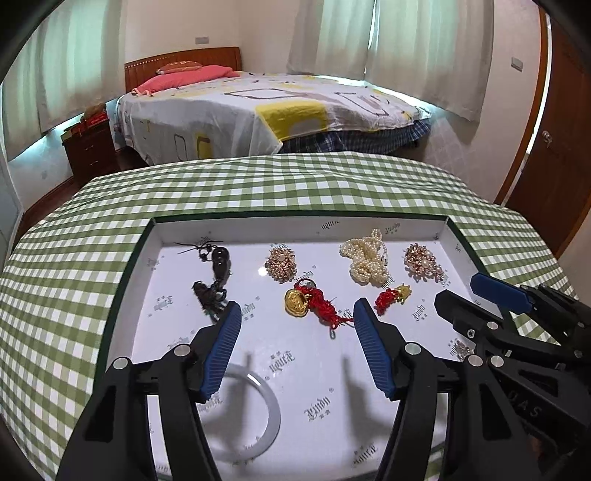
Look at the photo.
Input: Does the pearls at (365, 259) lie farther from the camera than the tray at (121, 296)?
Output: yes
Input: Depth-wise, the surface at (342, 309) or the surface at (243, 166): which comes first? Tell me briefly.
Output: It looks like the surface at (342, 309) is nearer.
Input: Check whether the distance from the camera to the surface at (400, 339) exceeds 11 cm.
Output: no
